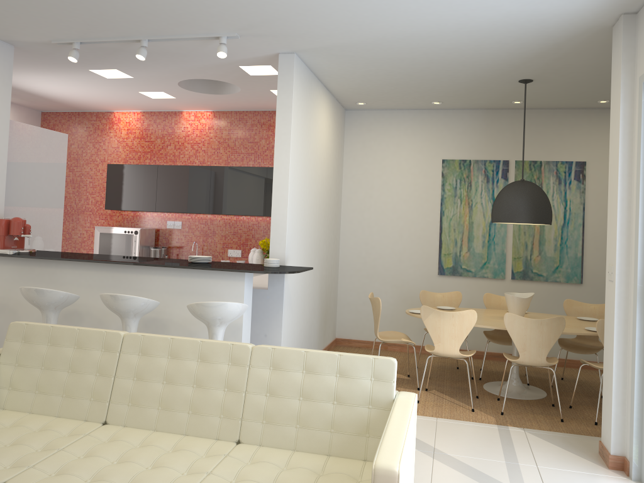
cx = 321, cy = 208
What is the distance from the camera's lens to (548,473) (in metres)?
3.72

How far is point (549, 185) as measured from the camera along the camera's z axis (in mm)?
6934

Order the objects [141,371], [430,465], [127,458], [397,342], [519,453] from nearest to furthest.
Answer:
1. [127,458]
2. [141,371]
3. [430,465]
4. [519,453]
5. [397,342]

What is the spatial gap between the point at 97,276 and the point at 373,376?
3003mm

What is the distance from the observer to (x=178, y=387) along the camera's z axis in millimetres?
3035

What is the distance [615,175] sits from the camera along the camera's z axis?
3.99 meters

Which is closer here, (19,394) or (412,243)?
(19,394)

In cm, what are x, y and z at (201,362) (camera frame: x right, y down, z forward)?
(-66, 85, 306)

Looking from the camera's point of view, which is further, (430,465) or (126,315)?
(126,315)

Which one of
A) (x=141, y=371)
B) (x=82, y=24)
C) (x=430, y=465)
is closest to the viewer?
(x=141, y=371)

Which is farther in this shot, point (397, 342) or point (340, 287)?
point (340, 287)

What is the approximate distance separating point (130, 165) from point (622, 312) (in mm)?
6436

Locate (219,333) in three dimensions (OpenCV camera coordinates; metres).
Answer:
(-0.77, 0.93, 4.16)

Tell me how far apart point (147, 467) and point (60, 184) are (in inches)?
179

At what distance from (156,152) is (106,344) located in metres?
5.42

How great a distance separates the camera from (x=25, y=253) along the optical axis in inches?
201

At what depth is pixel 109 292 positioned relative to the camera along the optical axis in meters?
4.82

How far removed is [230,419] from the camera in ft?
9.60

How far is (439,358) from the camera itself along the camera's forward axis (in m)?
6.98

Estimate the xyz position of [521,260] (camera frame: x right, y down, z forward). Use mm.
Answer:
(2495, 645, 6977)

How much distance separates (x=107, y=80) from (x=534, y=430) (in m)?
5.77

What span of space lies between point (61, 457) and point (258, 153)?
18.4 feet

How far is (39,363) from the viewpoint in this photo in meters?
3.26
